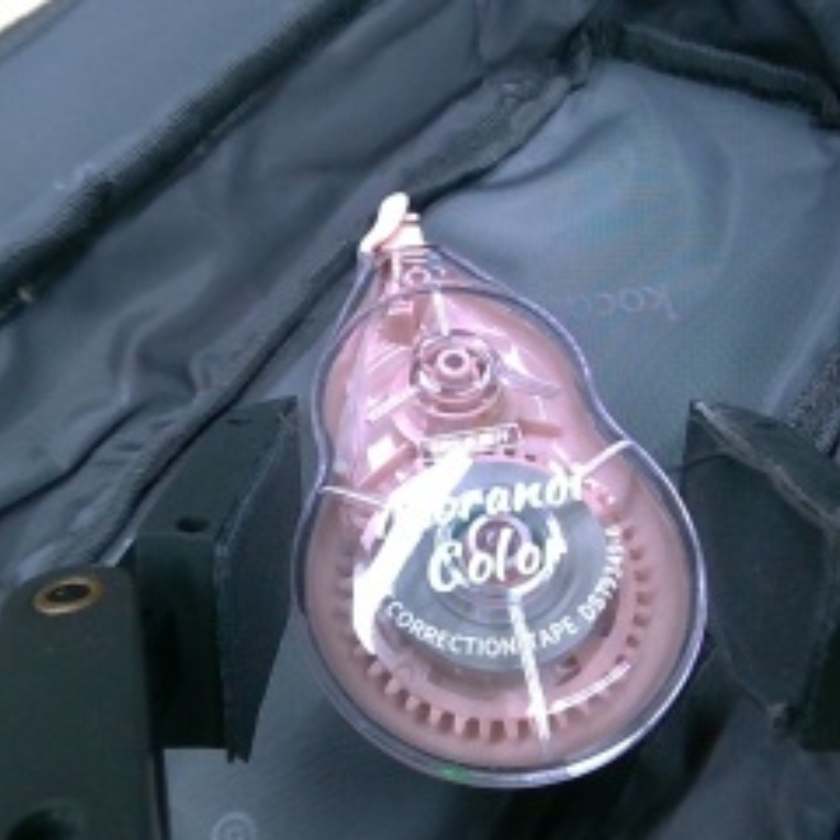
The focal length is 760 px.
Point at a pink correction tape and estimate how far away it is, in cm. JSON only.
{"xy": [498, 572], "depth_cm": 8.7}
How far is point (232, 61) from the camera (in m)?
0.146
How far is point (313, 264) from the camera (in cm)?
16.1
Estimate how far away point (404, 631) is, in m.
0.086
